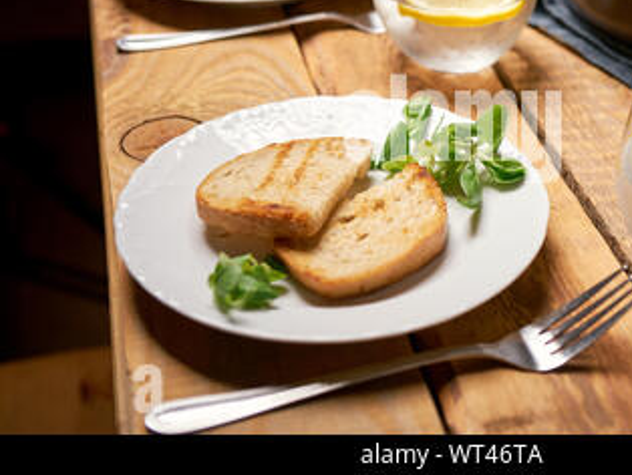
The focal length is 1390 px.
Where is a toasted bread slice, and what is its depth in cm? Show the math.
Position in the image: (282, 186)
Opposite edges: (198, 214), (369, 160)
Size in pixels = √((369 − 198)² + (214 − 160)²) = 179 px
Physical size ≈ 7.7 cm
Distance from the camera = focal length × physical size / size in pixels = 1390 × 7.7 / 179 = 59.8 cm
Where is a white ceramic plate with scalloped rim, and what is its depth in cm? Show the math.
Position in the image: (298, 310)
Opposite edges: (117, 210), (536, 250)
Size in pixels = √((536 − 117)² + (250 − 210)²) = 421 px
Physical size ≈ 17.7 cm
Distance from the camera = focal length × physical size / size in pixels = 1390 × 17.7 / 421 = 58.4 cm
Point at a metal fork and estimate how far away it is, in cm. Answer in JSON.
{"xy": [512, 349], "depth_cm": 56.2}
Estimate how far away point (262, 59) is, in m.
0.78
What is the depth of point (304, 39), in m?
0.81
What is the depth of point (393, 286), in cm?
57.3
